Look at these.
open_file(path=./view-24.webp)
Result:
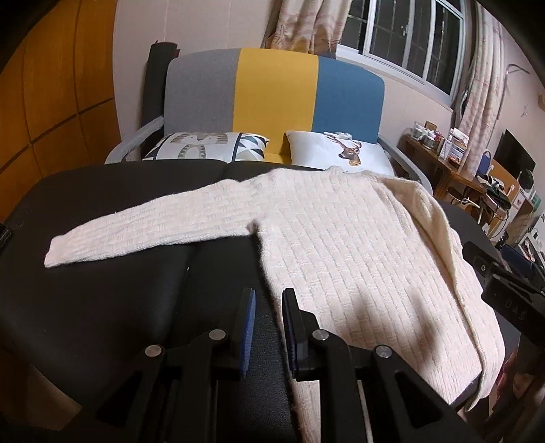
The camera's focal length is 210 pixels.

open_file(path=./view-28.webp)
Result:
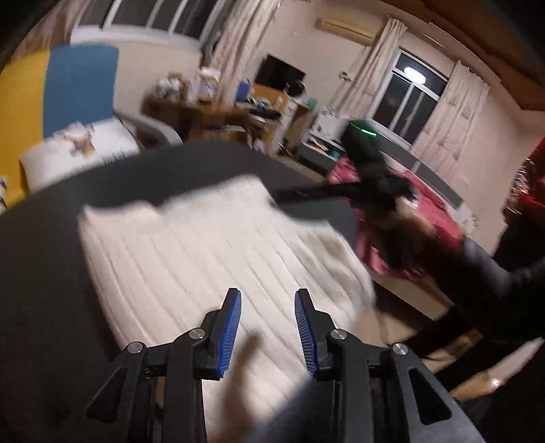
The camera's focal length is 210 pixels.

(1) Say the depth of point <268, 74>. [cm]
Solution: Looks like 180.2 cm.
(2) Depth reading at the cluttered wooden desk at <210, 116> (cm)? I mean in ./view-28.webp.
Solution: Estimated at 101.6 cm.
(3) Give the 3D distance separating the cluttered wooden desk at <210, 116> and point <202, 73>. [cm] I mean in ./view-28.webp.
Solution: Estimated: 43.5 cm.
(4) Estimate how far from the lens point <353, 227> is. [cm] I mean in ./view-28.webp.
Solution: Roughly 50.3 cm from the viewpoint.
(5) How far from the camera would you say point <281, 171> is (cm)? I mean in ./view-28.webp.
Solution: About 60.9 cm from the camera.
